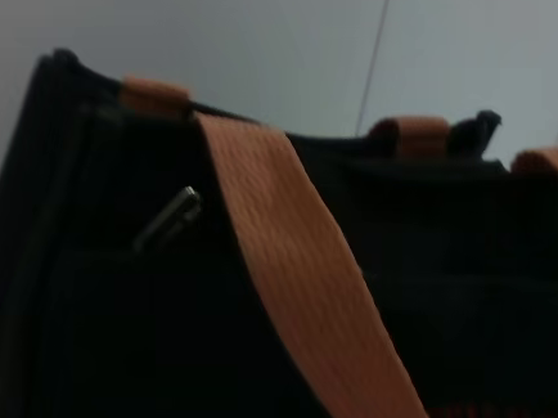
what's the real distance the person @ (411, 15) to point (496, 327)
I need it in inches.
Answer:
Not in view
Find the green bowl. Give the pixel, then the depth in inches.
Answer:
Not in the image
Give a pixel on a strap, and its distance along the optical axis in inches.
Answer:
(302, 277), 8.2 inches
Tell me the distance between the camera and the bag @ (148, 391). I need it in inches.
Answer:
About 8.2 inches
